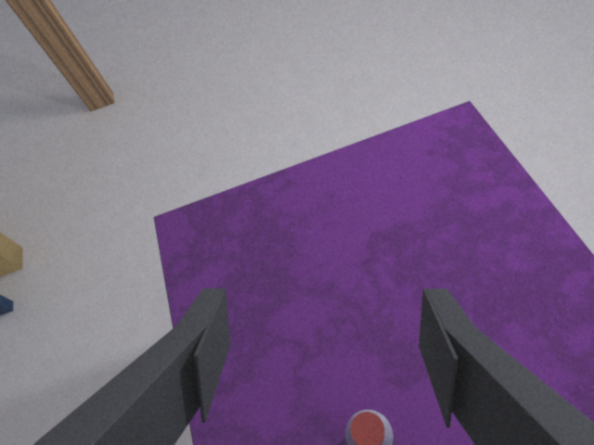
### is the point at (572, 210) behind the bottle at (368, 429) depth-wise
Yes.

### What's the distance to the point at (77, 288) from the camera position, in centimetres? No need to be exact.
Estimated at 158 centimetres.

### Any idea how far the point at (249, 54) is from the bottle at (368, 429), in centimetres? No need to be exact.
~197 centimetres

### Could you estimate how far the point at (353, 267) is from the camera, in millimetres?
The point at (353, 267) sits about 615 millimetres away.

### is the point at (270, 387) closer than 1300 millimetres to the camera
Yes.

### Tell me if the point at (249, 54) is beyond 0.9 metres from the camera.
Yes.

